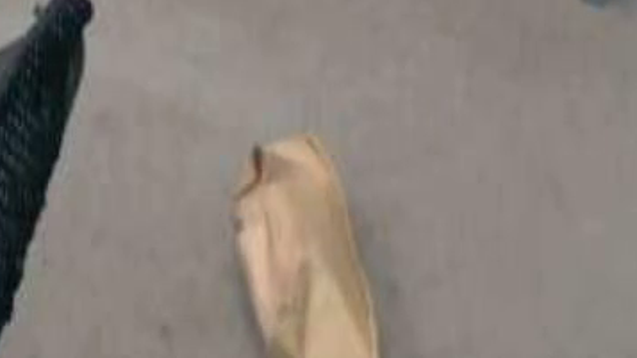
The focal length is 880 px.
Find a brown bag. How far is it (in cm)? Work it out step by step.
Location: (306, 292)
Edges: (249, 296), (364, 265)
Size in the image = √((364 − 249)² + (296 − 265)²) = 119 px
Real size ≈ 8.3 cm
Distance = focal length × real size / size in the image = 880 × 8.3 / 119 = 61.4 cm
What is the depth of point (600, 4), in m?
1.101
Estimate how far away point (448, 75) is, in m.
0.930
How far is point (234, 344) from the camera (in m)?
0.626
